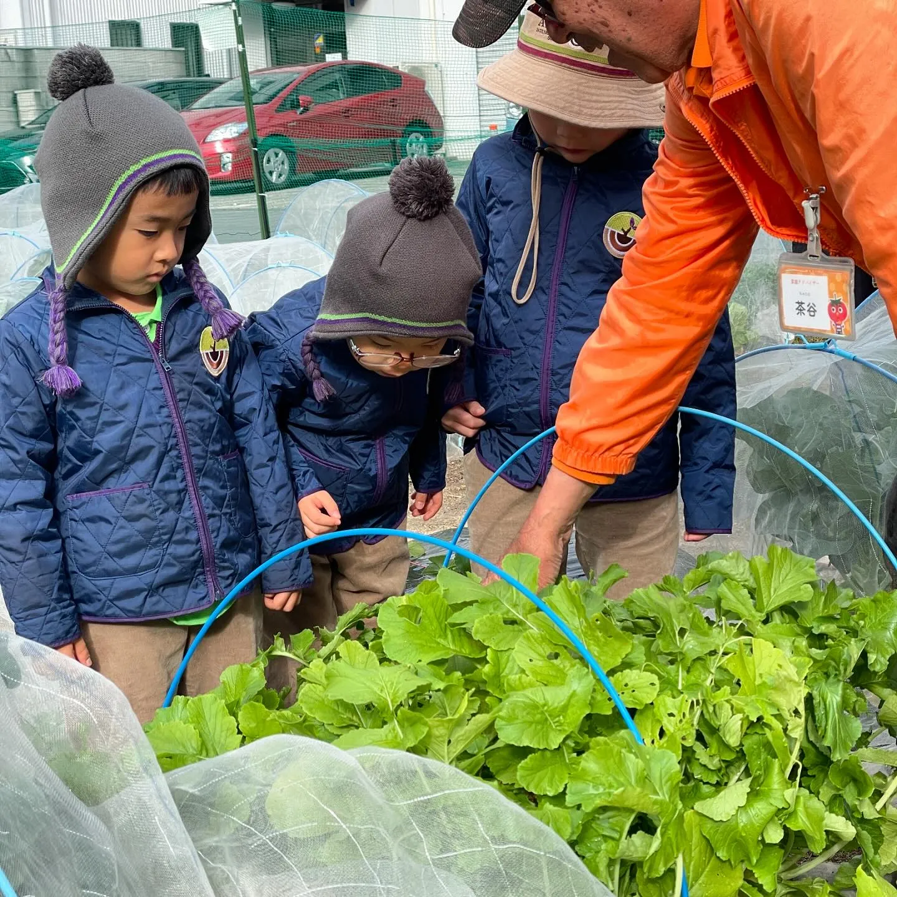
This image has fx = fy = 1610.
how wide is the dark gray knit hat with pompom seen at [105, 183], more than 8.9 centimetres? Answer yes or no.

yes

Can you tell how far the dark gray knit hat with pompom seen at [105, 183] is from the camera? Roughly is fine. Write numbers in words.

two hundred seven centimetres

Please tell me how long the khaki bucket hat seen at [572, 83] is. Roughly is fine. Write numbers in words.

twenty-six centimetres

how far away is the khaki trousers seen at [595, 530] from the camera in this shot
Roughly is fine. Write numbers in words.

two hundred forty-eight centimetres

camera to the khaki bucket hat seen at [572, 83] distance pls
Roughly is fine. Write numbers in words.

two hundred twenty-four centimetres

